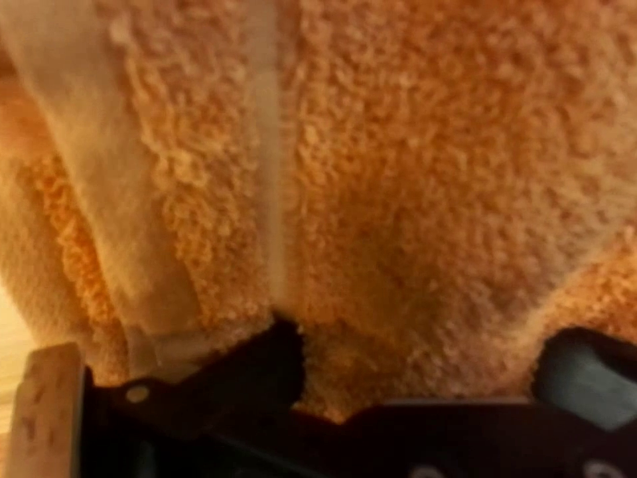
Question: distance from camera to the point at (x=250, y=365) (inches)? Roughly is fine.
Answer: 4 in

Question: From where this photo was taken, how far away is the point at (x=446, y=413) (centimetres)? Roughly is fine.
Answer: 9 cm

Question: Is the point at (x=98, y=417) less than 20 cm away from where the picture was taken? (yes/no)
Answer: yes

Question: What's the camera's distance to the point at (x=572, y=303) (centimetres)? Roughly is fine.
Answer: 11 cm

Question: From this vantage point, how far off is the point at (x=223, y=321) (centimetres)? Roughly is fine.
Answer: 12 cm

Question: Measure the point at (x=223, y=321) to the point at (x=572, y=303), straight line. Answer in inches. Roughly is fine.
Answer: 3 in

